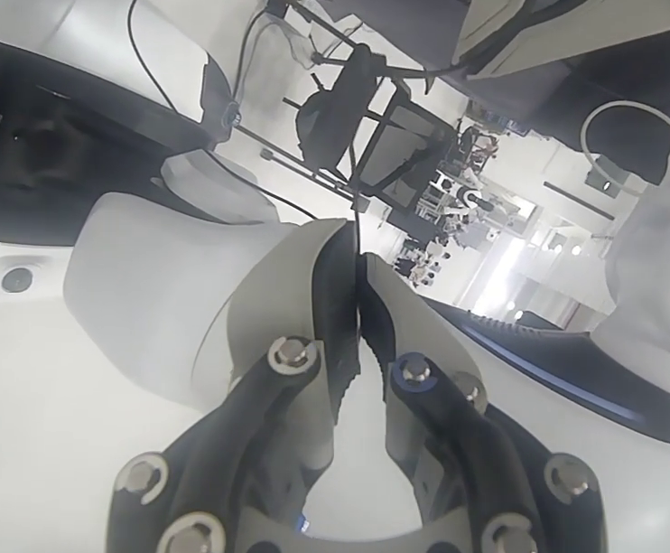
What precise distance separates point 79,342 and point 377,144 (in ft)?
4.910

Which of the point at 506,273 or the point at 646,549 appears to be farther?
the point at 506,273

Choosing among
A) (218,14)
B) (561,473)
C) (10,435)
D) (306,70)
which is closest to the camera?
(561,473)

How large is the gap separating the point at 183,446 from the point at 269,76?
1.836 m

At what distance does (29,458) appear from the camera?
1637mm

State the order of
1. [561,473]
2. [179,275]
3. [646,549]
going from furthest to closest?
[179,275], [646,549], [561,473]

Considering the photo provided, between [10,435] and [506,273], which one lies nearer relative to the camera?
[10,435]

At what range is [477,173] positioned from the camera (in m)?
4.275

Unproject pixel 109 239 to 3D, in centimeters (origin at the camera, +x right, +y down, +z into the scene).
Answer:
(-22.1, -3.7, 43.1)

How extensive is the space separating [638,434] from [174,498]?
29.1 centimetres

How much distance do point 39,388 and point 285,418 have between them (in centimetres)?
177.5

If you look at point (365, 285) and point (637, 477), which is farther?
point (637, 477)

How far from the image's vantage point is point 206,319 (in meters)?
0.394

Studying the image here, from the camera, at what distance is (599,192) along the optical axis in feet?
13.539

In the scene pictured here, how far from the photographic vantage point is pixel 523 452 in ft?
0.261

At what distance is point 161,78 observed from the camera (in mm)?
776

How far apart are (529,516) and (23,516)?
2.356 meters

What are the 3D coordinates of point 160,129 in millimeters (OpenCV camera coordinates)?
(-353, -296, 876)

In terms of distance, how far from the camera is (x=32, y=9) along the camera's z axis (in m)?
0.552

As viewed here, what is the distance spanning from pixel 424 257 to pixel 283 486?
410.4 centimetres

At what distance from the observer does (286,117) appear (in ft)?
6.427

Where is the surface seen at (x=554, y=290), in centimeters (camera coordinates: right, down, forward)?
(217.3, 14.0, 413.7)

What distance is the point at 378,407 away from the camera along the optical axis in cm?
31.9
